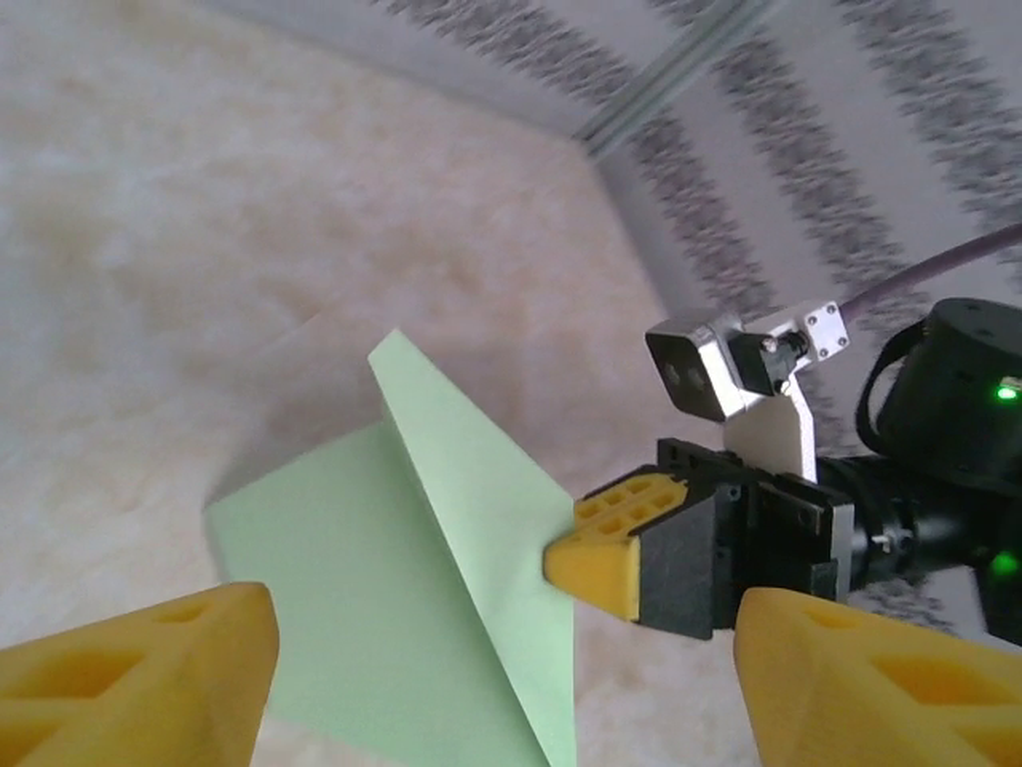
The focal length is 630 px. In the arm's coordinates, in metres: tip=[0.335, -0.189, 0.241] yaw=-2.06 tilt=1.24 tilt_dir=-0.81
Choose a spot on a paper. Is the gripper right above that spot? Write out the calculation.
Paper: at (395, 542)
Spot straight below the gripper: (83, 760)
Error right in the image ~ 0.068 m
Error up in the image ~ 0.078 m
Image right, in the arm's axes = (cos(yaw), sin(yaw)) = (cos(-2.06), sin(-2.06)) = (-0.470, -0.883)
Image up, in the arm's axes = (-sin(yaw), cos(yaw)) = (0.883, -0.470)
Move = error right * image right + error up * image up = 0.068 * (-0.470, -0.883) + 0.078 * (0.883, -0.470) = (0.037, -0.097) m
New position = tip + move = (0.335, -0.189) + (0.037, -0.097) = (0.372, -0.286) m
Distance to move = sqrt(0.037**2 + (-0.097)**2) = 0.104 m
Lined up (within 0.02 m)? 0.104 >= 0.02, so no
